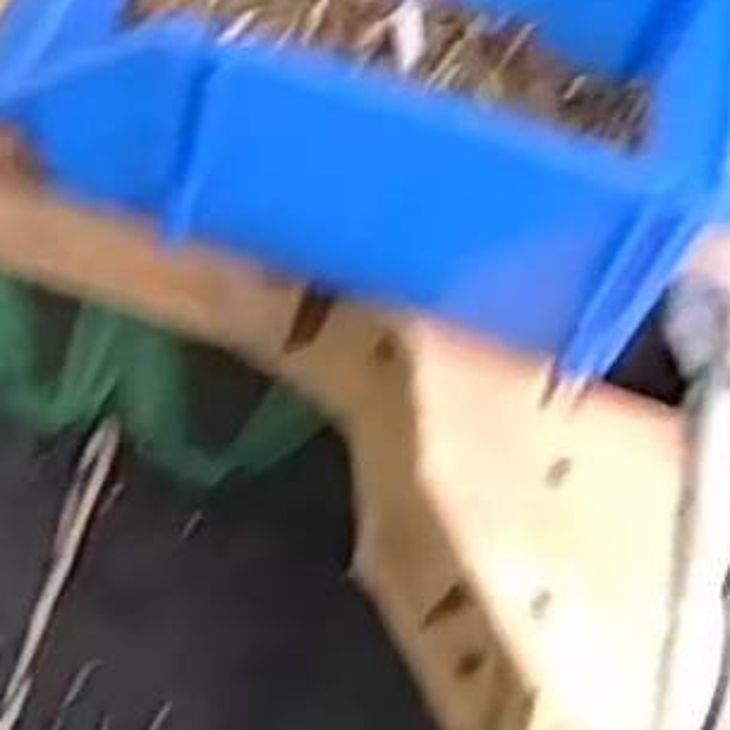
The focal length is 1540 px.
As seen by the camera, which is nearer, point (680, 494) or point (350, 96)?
point (350, 96)

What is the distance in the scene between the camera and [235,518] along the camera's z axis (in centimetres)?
79.1

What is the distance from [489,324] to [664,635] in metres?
0.152

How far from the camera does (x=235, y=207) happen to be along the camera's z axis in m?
0.668

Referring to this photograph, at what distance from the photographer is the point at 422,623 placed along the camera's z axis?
76.8 cm

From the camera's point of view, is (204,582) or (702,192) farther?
(204,582)

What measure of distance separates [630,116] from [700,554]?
0.724 feet

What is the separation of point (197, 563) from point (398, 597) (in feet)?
0.332

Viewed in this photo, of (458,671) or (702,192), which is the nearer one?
(702,192)

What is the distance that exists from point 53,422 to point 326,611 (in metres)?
0.169

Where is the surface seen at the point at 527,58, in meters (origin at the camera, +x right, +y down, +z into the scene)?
(0.081, -0.153, 0.766)

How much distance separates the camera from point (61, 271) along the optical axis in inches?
30.77

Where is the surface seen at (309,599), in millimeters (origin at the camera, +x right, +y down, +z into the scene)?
(-28, 116, 780)

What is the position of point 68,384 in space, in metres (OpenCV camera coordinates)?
(-0.155, 0.010, 0.799)

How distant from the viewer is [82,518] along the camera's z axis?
777 millimetres

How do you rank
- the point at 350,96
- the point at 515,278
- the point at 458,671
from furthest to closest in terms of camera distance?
the point at 458,671 → the point at 515,278 → the point at 350,96

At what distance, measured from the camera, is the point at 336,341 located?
83.3 cm

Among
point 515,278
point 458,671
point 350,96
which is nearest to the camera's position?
point 350,96

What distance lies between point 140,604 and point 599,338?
0.264 m

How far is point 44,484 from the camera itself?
779 mm

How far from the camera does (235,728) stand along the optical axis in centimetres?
75.1

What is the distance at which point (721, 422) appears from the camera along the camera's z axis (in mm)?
714

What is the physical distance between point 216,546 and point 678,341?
0.249 metres
